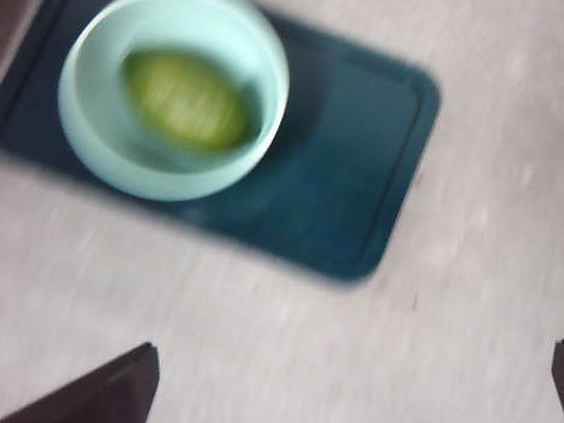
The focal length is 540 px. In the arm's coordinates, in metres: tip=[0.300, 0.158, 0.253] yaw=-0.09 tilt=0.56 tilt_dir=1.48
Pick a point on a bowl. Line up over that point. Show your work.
Bowl: pixel (107, 159)
Where the gripper would land: (352, 343)
Gap right in the picture ≈ -0.140 m
Gap up in the picture ≈ 0.102 m
Picture right, in the arm's axes = (cos(yaw), sin(yaw)) = (cos(-0.09), sin(-0.09)) = (0.996, -0.090)
Picture up, in the arm's axes = (-sin(yaw), cos(yaw)) = (0.090, 0.996)
Move = gap right × picture right + gap up × picture up = -0.140 × (0.996, -0.090) + 0.102 × (0.090, 0.996) = (-0.130, 0.114) m
Goal = tip + move = (0.300, 0.158) + (-0.130, 0.114) = (0.170, 0.272) m
Length of the move = √((-0.130)² + 0.114²) = 0.173 m
Lined up to begin with (within 0.02 m)? 0.173 ≥ 0.02, so no
